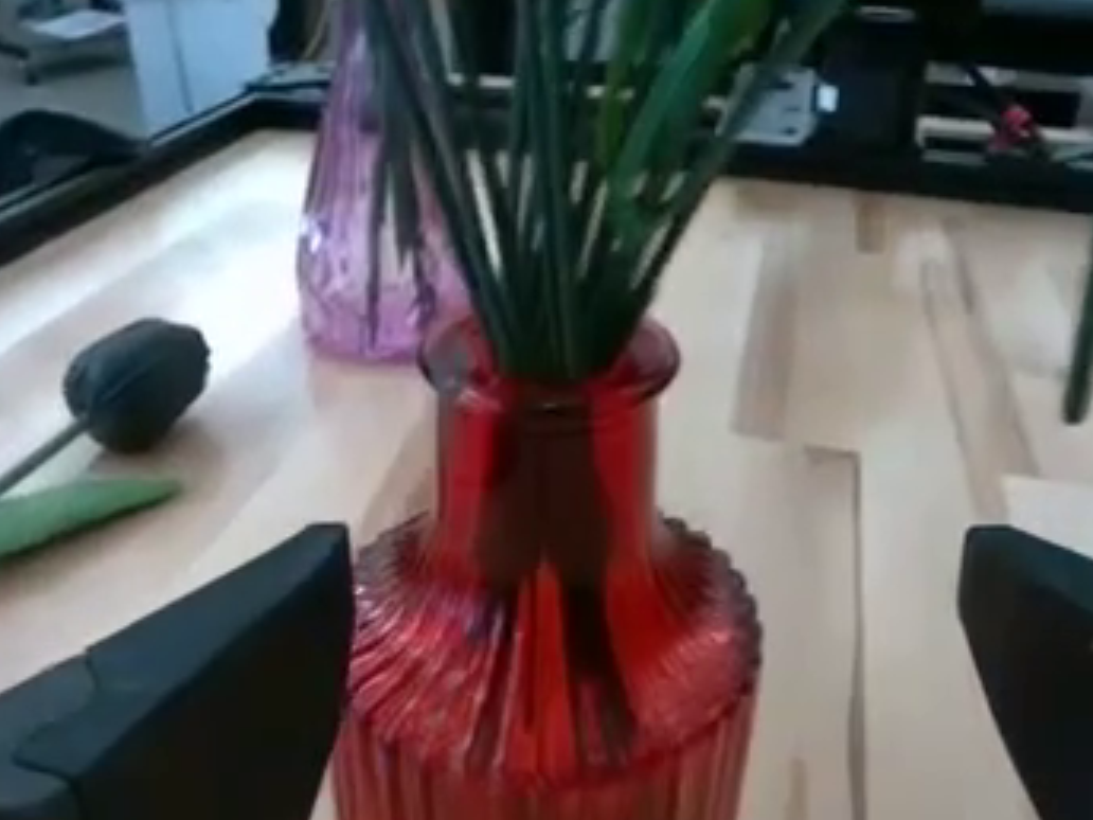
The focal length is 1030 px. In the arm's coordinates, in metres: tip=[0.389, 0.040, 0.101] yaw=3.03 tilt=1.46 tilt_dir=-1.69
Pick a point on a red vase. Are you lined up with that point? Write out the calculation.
Red vase: pixel (557, 627)
Where the gripper would land if lowered straight down: (666, 567)
Gap right in the image ≈ -0.010 m
Gap up in the image ≈ 0.003 m
Image right, in the arm's axes = (cos(yaw), sin(yaw)) = (cos(3.03), sin(3.03)) = (-0.994, 0.111)
Image up, in the arm's axes = (-sin(yaw), cos(yaw)) = (-0.111, -0.994)
Move = gap right × image right + gap up × image up = -0.010 × (-0.994, 0.111) + 0.003 × (-0.111, -0.994) = (0.010, -0.004) m
Target = tip + move = (0.389, 0.040) + (0.010, -0.004) = (0.399, 0.036) m
Length of the move = √(0.010² + (-0.004)²) = 0.011 m
Lined up (within 0.02 m)? 0.011 < 0.02, so yes
